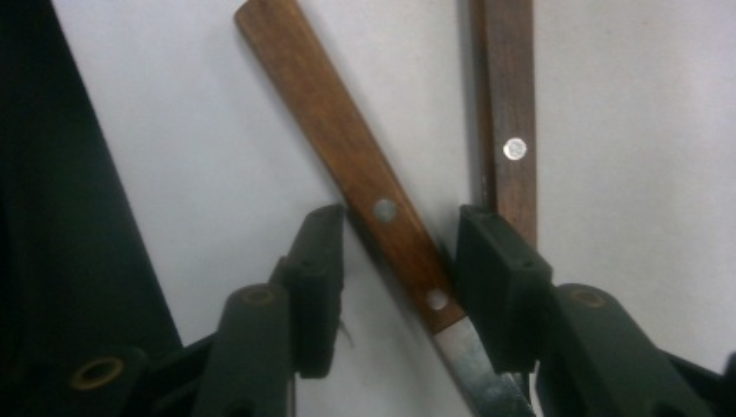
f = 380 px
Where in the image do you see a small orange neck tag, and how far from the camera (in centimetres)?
not in view
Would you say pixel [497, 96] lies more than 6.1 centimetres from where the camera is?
yes
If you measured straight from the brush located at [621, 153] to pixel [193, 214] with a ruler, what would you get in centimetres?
brush not found
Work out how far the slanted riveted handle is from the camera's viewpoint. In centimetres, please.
about 10.1 centimetres
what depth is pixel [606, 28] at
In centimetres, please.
about 10.7 centimetres
